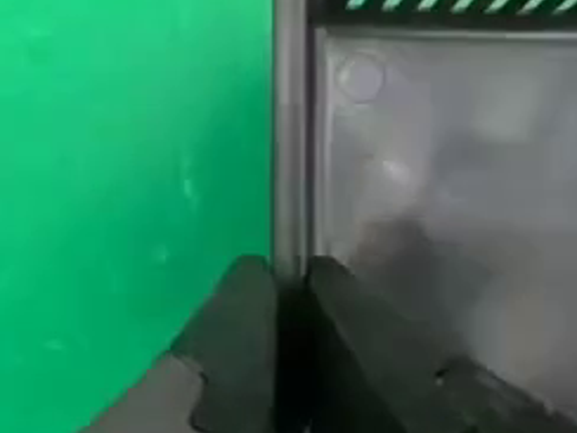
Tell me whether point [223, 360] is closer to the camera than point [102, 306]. yes
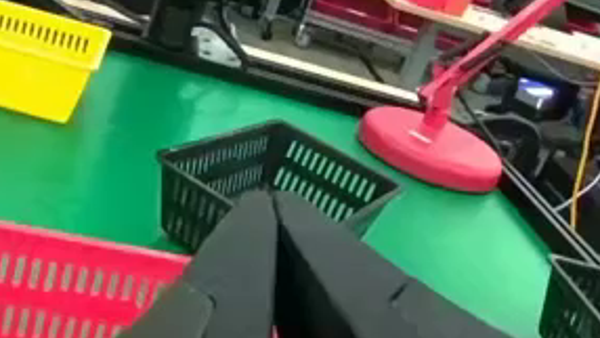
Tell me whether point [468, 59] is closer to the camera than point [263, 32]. yes
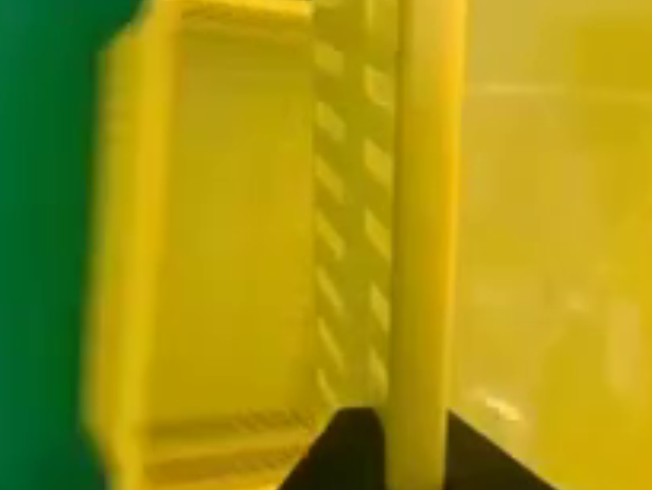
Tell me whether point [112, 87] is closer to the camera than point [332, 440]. no
